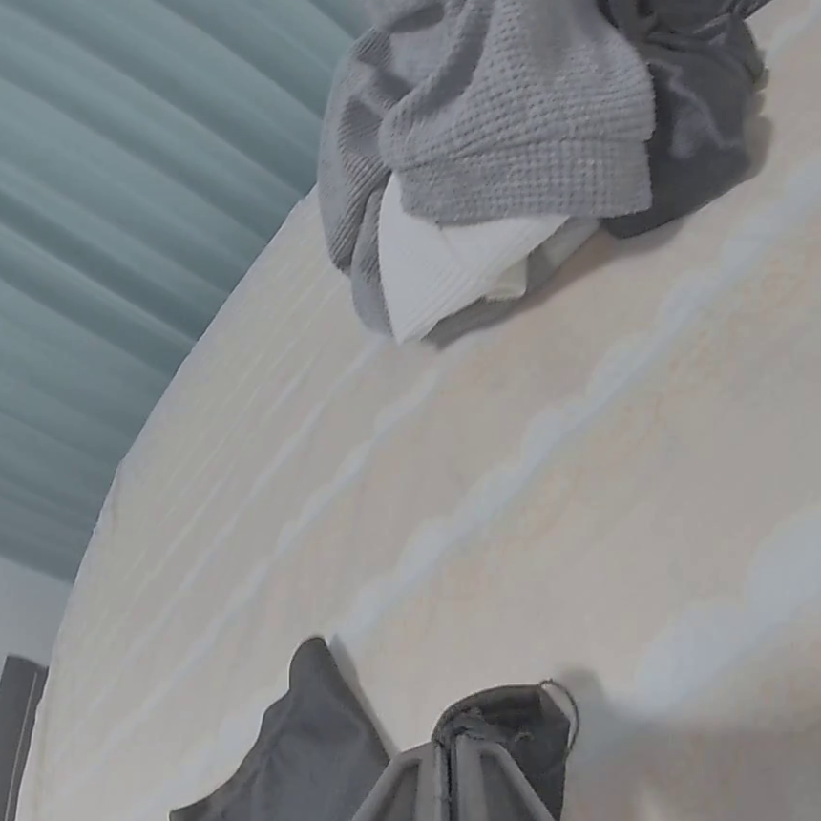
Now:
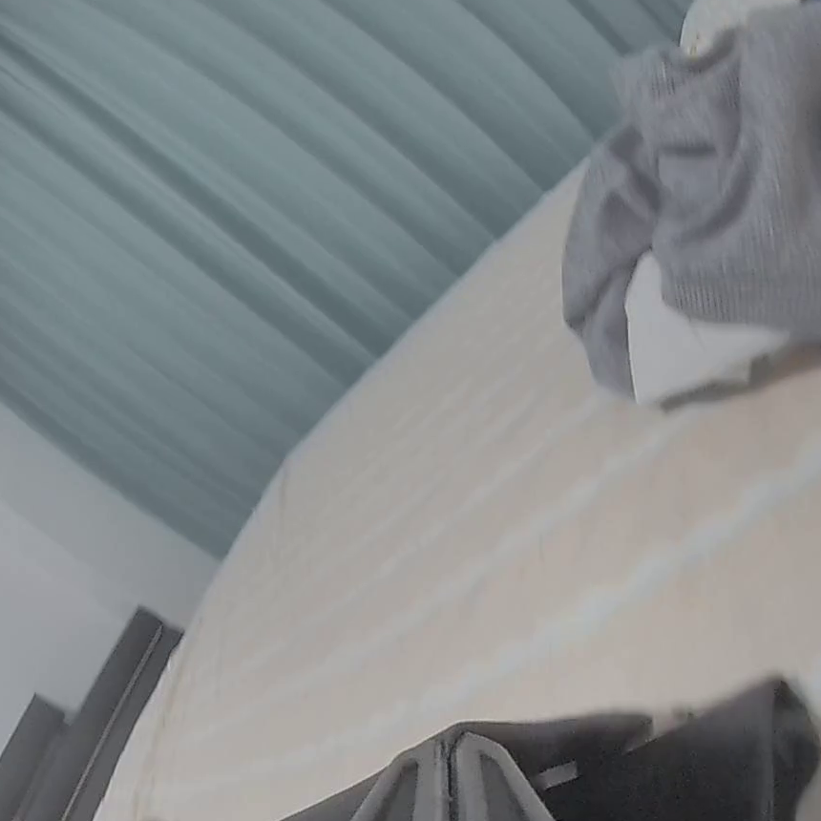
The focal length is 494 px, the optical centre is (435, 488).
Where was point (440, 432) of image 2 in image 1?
[236, 413]
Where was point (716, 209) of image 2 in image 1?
[442, 72]
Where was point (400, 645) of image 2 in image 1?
[200, 672]
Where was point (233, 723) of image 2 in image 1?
[85, 776]
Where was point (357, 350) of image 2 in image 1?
[179, 337]
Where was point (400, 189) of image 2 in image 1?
[201, 158]
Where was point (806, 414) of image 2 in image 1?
[598, 319]
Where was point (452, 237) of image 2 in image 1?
[261, 202]
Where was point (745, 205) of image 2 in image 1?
[477, 59]
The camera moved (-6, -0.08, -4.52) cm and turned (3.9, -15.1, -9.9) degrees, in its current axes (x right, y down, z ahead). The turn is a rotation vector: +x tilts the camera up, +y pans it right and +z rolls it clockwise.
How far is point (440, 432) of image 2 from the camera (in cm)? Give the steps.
Match in image 1: (236, 413)
Lens distortion: too large to triangulate
Depth by eye ≈ 53.5 cm
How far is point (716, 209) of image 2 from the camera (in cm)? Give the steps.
Match in image 1: (442, 72)
Lens distortion: too large to triangulate
Depth by eye ≈ 17.4 cm
